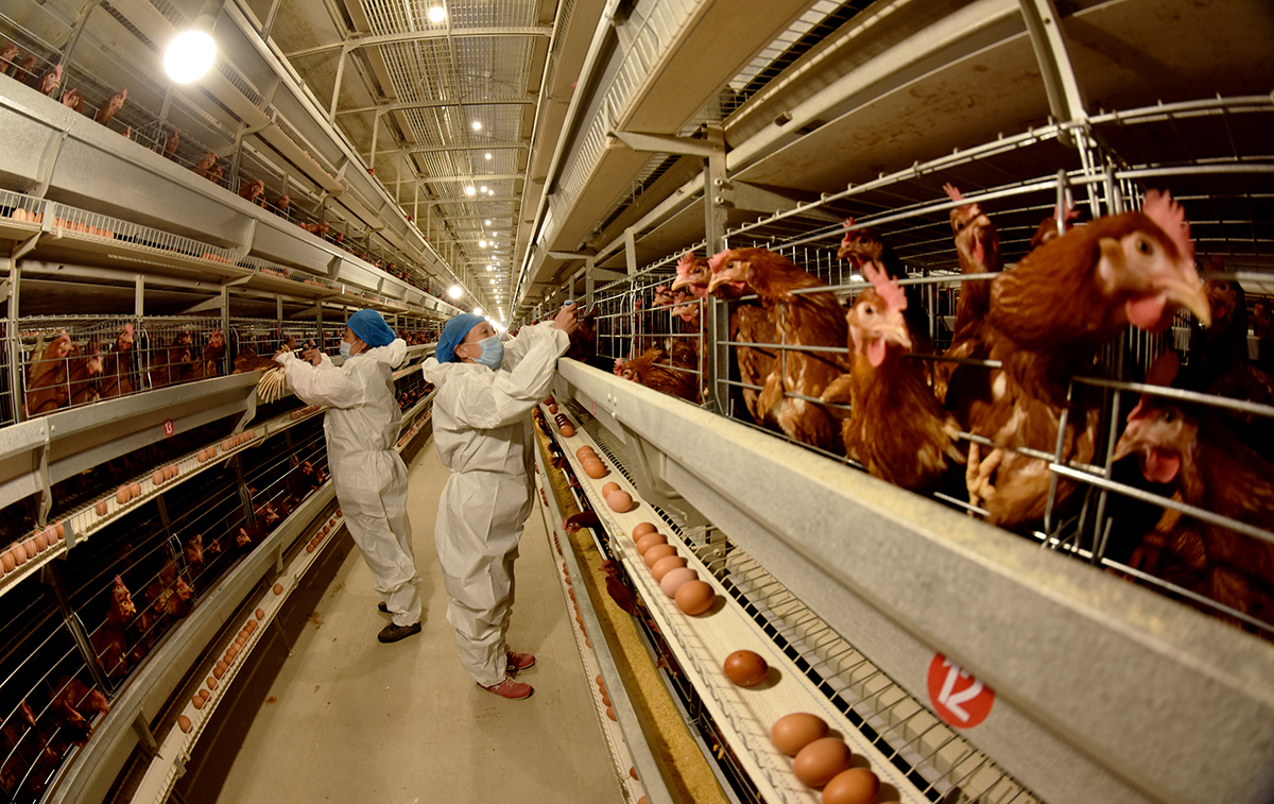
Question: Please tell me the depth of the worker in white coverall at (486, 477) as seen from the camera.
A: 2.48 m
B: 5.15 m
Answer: A

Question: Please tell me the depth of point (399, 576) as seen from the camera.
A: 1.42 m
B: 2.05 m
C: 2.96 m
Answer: C

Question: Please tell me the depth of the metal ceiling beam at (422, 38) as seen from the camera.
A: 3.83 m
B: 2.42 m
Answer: A

